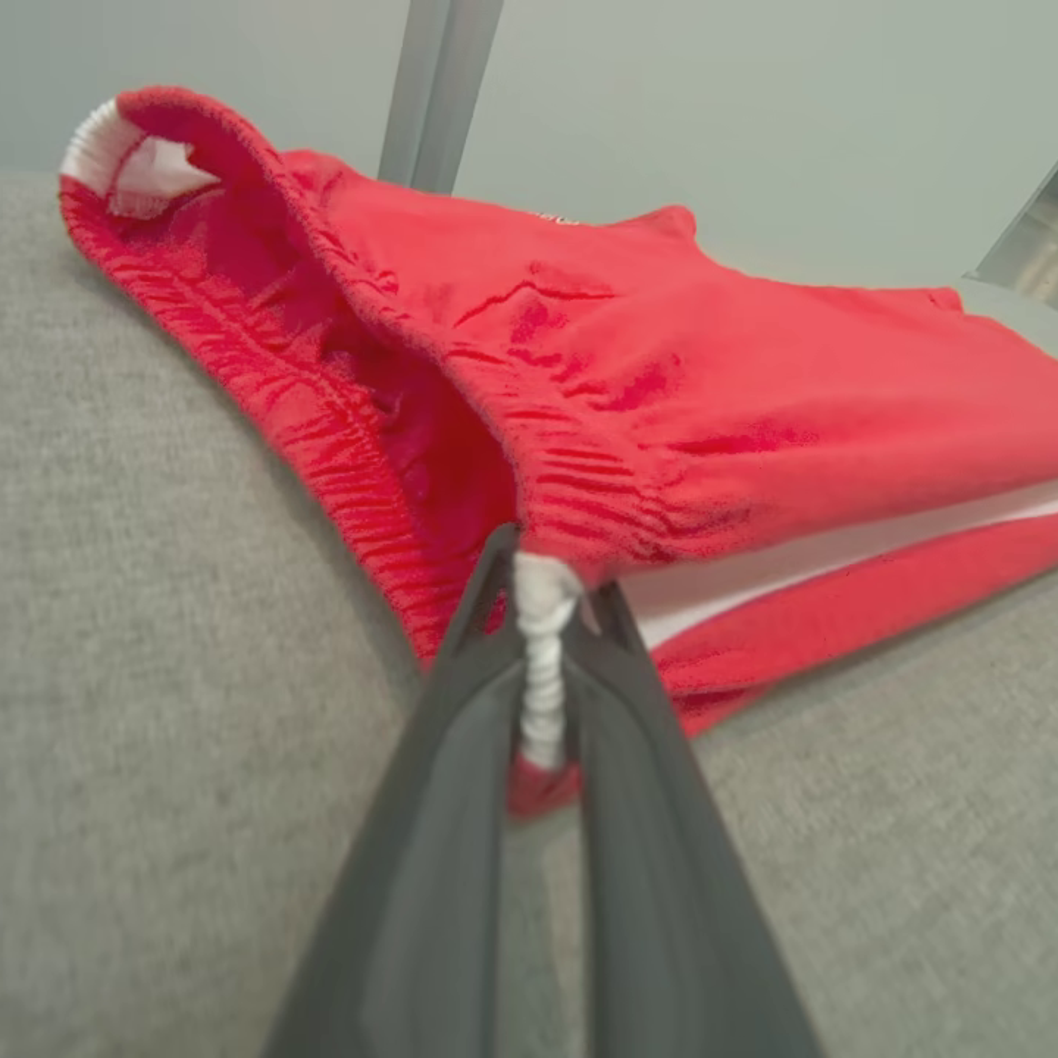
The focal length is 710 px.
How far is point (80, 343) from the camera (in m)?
0.148
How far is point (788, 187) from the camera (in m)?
0.765
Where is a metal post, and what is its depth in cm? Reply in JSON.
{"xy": [440, 75], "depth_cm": 52.3}
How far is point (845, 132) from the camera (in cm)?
74.6
